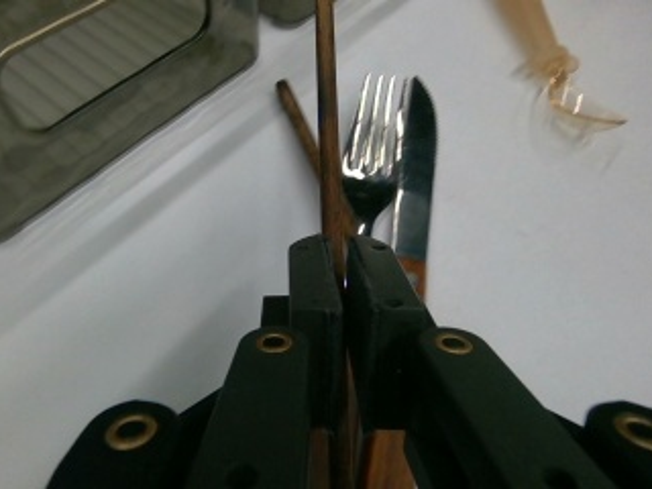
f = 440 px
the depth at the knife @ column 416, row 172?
189 millimeters
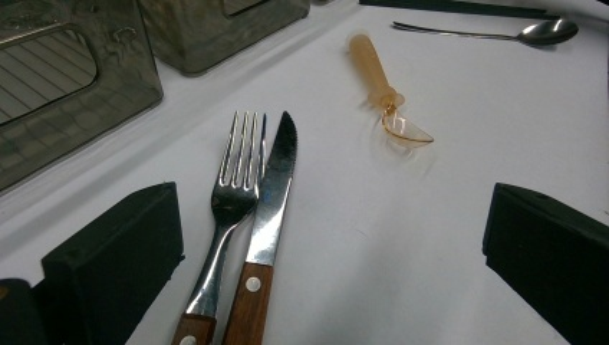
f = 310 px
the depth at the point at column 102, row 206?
149 millimeters
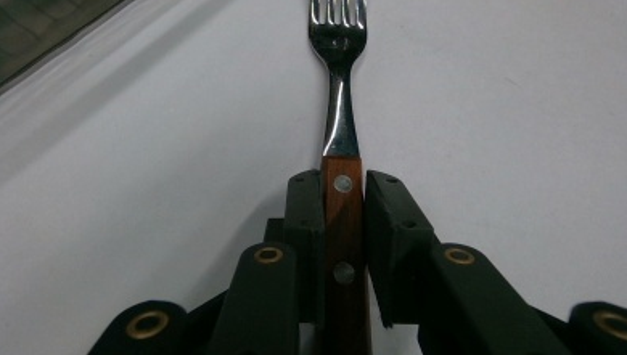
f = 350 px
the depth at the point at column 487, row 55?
143 millimeters
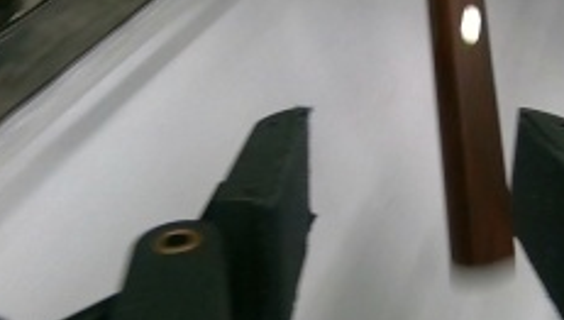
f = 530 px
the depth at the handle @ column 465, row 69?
98 millimeters
